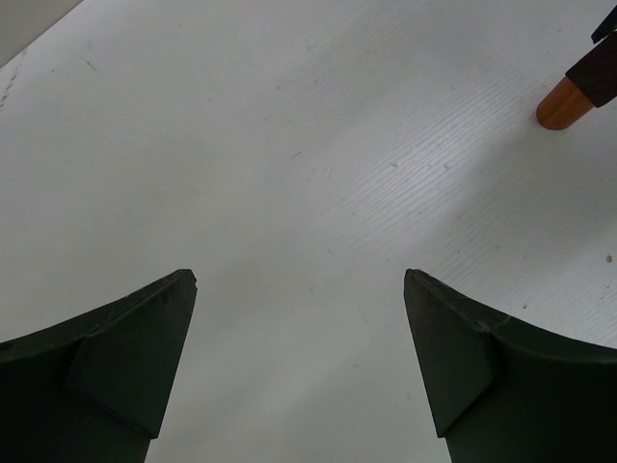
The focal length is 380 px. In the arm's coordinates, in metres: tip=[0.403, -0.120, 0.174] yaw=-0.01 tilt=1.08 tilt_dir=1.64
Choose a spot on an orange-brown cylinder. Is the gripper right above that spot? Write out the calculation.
Orange-brown cylinder: at (560, 105)
Where the gripper would land: (336, 292)
Offset right in the picture ≈ 0.166 m
Offset up in the picture ≈ 0.126 m
Picture right, in the arm's axes = (cos(yaw), sin(yaw)) = (cos(-0.01), sin(-0.01)) = (1.000, -0.010)
Picture up, in the arm's axes = (-sin(yaw), cos(yaw)) = (0.010, 1.000)
Move = offset right × picture right + offset up × picture up = 0.166 × (1.000, -0.010) + 0.126 × (0.010, 1.000) = (0.167, 0.124) m
New position = tip + move = (0.403, -0.120) + (0.167, 0.124) = (0.570, 0.004) m
Length of the move = √(0.167² + 0.124²) = 0.208 m
Lined up (within 0.02 m)? 0.208 ≥ 0.02, so no
